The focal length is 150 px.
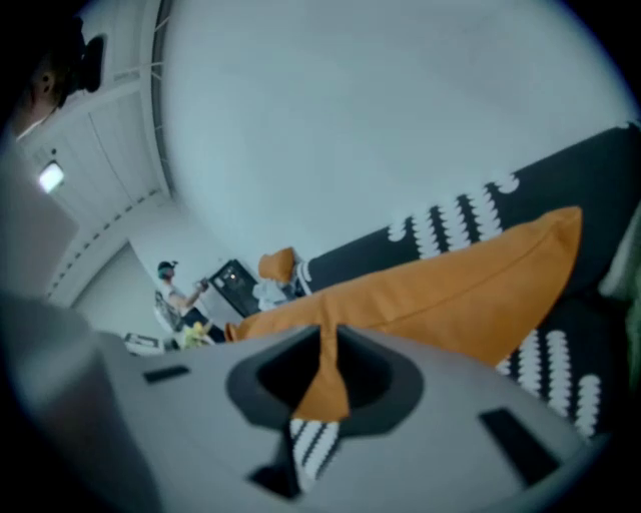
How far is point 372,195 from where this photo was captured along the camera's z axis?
1.263 feet

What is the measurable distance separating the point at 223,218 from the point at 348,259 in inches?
45.91

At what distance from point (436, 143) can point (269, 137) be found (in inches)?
19.41

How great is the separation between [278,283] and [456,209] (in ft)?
2.608

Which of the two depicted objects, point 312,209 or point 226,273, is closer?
point 312,209

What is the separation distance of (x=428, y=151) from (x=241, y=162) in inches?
28.15

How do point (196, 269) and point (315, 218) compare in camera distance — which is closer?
point (315, 218)

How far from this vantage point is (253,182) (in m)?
0.624

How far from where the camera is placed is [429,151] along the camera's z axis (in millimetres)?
245

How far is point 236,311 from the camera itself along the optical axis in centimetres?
146.8

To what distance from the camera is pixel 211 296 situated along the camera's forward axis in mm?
1627

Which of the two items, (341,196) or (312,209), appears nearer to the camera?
(341,196)

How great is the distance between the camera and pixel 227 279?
1469 mm

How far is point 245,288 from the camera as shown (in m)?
1.553

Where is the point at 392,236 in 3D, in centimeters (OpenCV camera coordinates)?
(17.3, -3.9, 36.3)

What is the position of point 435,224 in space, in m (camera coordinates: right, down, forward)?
(0.239, -0.058, 0.279)

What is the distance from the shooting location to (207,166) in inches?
30.89
